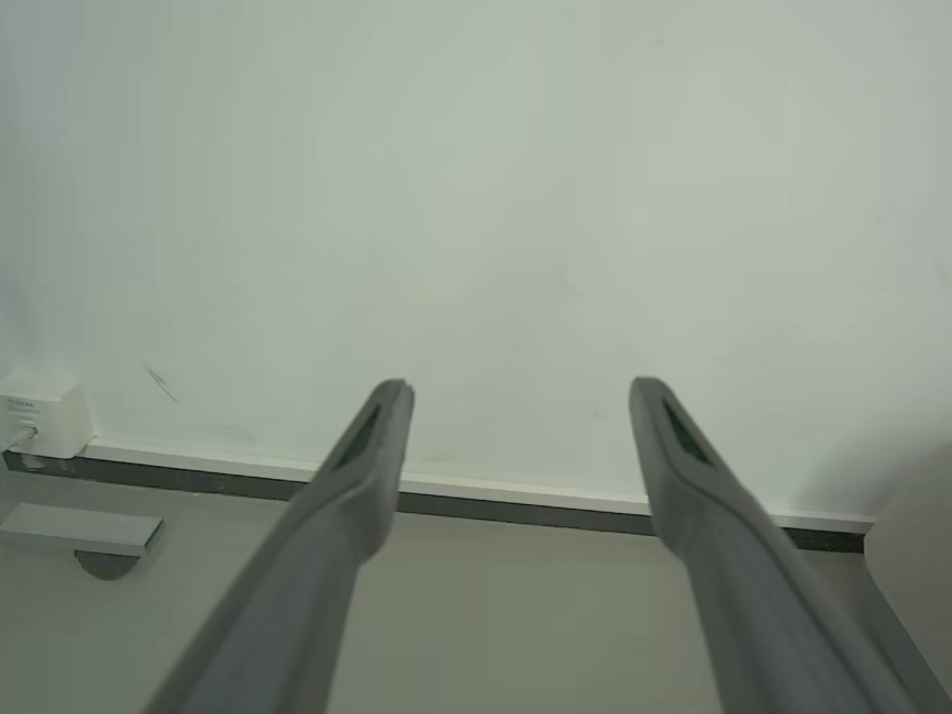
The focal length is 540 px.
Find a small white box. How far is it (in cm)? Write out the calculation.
Position in the image: (35, 398)
Edge pixels: (41, 374), (41, 455)
Span in pixels = 455 - 374 = 81 px
Physical span ≈ 10.2 cm
Distance = focal length × physical span / span in pixels = 540 × 10.2 / 81 = 68.0 cm
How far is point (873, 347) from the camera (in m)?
0.638
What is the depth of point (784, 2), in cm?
46.9
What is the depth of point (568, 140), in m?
0.526
